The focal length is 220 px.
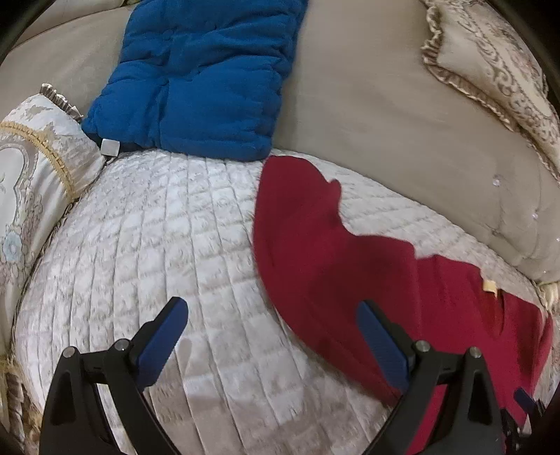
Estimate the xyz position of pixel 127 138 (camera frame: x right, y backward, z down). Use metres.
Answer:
(-0.275, -0.310, -0.194)

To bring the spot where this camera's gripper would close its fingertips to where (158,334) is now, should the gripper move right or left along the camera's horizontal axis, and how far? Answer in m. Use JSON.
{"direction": "left", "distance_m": 0.048}

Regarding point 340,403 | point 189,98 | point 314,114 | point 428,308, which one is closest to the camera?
point 340,403

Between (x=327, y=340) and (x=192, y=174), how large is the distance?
283 millimetres

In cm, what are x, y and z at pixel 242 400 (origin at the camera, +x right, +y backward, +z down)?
(-2.1, -12.8, 12.2)

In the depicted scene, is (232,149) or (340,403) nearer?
(340,403)

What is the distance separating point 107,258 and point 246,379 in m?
0.195

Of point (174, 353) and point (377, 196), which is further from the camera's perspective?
point (377, 196)

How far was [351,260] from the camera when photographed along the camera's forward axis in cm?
18.1

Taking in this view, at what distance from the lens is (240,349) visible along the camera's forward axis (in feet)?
0.510

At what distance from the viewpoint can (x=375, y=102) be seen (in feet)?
0.922

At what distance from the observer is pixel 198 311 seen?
172 mm

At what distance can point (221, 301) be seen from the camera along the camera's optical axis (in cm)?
18.1

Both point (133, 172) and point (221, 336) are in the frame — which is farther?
point (133, 172)

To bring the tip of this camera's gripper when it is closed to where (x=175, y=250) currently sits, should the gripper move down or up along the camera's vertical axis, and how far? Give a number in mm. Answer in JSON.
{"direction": "up", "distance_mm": 23}

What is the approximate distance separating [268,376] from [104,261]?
0.687 ft

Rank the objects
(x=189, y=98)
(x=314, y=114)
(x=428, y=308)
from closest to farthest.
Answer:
(x=428, y=308), (x=189, y=98), (x=314, y=114)

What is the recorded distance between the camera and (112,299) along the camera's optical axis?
0.539 ft

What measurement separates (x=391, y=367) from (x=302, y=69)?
0.427m

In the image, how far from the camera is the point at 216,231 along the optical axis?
0.762 ft

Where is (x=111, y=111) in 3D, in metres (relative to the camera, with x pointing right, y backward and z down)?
(-0.313, -0.278, -0.252)

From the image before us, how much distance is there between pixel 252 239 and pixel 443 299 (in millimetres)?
215

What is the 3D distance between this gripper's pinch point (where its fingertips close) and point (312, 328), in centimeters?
5.4

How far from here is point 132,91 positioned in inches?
11.37

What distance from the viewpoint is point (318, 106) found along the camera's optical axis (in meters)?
0.335

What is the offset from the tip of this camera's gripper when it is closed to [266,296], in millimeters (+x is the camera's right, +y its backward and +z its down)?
(-3, -58, 17)

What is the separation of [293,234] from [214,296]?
9.5 centimetres
